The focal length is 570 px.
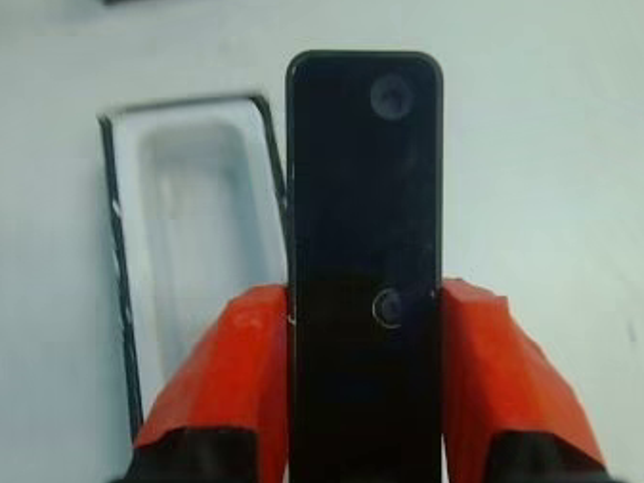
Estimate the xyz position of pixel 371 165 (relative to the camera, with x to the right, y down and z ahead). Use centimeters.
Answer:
(0.9, -1.4, 11.0)

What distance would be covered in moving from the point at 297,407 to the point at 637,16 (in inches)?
7.68

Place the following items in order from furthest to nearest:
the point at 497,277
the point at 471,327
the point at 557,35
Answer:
the point at 557,35 > the point at 497,277 > the point at 471,327

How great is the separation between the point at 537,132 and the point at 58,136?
15.7cm

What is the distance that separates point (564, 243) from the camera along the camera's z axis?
0.593 feet

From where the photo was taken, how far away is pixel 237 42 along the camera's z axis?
0.211 m

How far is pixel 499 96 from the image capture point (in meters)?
0.202

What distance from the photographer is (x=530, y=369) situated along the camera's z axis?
0.082 m

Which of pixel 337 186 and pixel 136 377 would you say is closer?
pixel 337 186

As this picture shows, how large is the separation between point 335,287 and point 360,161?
0.078ft

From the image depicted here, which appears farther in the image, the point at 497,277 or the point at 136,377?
the point at 497,277

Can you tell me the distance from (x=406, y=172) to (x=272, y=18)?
0.127 m

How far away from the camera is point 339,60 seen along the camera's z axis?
0.113 meters

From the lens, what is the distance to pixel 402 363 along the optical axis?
105mm

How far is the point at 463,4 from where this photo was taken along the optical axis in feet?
0.711

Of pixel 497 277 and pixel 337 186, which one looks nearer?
pixel 337 186

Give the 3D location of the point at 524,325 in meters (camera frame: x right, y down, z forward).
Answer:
(0.062, 0.025, 0.170)

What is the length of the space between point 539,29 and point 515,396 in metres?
0.173

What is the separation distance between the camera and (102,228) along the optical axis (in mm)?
185

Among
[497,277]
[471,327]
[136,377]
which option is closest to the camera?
[471,327]

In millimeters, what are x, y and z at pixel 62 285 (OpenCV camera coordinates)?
(-78, 14, 178)

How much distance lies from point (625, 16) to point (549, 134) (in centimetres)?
5.8

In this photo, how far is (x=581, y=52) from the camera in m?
0.209
